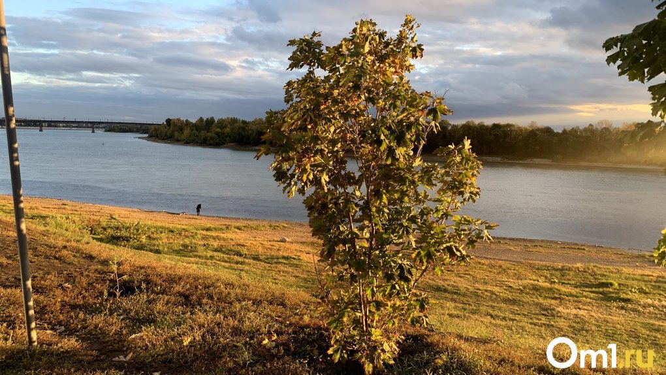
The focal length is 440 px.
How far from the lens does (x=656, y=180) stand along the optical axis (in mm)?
76562

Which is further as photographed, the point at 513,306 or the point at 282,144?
the point at 513,306

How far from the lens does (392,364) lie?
16.5ft

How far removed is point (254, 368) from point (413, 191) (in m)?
2.70

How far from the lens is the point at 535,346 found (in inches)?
292

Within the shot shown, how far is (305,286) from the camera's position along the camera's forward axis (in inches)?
457

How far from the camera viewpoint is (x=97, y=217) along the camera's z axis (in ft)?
71.9

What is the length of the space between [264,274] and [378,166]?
886 centimetres

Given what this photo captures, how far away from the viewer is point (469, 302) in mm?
11938

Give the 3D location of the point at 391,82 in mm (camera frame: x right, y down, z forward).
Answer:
(593, -1064, 4438)

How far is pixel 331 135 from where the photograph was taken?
452 centimetres

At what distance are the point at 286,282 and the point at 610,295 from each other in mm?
10673

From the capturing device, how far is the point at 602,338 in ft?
31.2

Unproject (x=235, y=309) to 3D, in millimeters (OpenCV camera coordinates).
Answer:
(-1564, 1962, 7008)

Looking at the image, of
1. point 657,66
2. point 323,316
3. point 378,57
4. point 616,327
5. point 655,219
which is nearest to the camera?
point 657,66

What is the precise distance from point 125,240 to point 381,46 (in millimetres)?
14956

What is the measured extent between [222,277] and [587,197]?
58437 millimetres

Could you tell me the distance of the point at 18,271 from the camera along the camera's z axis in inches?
325

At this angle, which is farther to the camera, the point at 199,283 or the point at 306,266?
the point at 306,266

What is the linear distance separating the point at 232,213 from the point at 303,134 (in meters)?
38.0

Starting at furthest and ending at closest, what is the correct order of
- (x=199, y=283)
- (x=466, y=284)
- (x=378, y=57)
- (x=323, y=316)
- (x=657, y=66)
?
(x=466, y=284), (x=199, y=283), (x=323, y=316), (x=378, y=57), (x=657, y=66)

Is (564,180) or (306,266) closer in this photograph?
(306,266)

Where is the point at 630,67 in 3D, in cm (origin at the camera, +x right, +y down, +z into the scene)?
(261, -105, 384)
